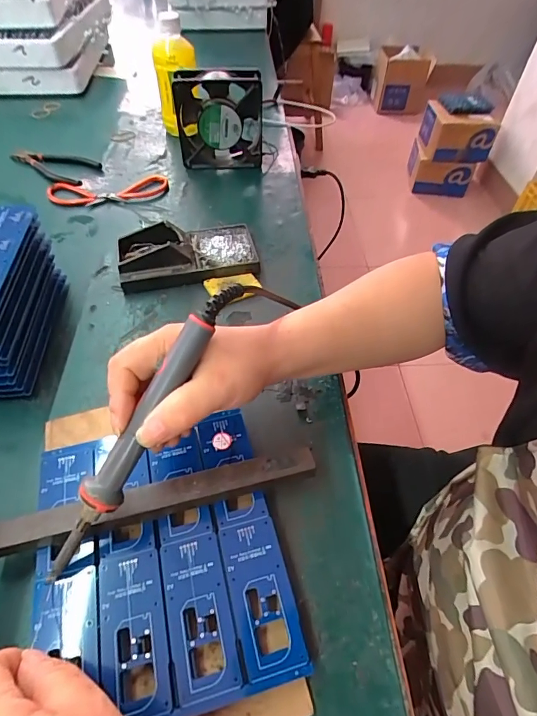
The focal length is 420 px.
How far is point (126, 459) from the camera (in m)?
0.255
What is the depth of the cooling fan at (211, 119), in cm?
61.2
